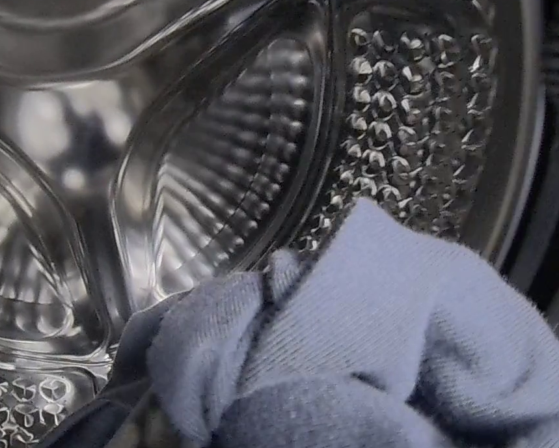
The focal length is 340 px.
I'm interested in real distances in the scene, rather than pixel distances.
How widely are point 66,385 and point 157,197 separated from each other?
8.38 inches

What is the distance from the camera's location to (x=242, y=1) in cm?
23.5

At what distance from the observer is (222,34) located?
0.775 feet

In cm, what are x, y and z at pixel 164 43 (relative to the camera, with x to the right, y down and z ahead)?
(-8.1, -12.9, 20.9)

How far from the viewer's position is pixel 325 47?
11.82 inches

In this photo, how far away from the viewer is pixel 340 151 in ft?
1.099

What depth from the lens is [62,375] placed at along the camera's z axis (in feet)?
0.913

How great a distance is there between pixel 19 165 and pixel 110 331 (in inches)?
7.05

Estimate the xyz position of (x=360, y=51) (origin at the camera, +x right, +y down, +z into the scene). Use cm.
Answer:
(7.8, -15.4, 28.3)

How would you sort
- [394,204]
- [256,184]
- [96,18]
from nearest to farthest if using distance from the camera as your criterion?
[96,18]
[394,204]
[256,184]

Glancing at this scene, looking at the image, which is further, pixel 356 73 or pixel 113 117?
pixel 356 73

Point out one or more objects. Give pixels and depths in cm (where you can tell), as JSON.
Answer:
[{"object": "bunched garment", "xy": [391, 412]}, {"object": "bare steel drum", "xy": [26, 59], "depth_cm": 16.1}]

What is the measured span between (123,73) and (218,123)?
9.6 centimetres

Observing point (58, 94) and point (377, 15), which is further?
point (377, 15)

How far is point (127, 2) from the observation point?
0.600 feet

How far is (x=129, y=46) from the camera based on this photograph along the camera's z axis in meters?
0.195

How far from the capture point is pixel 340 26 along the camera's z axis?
28.4 centimetres

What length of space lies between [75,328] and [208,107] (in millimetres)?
241
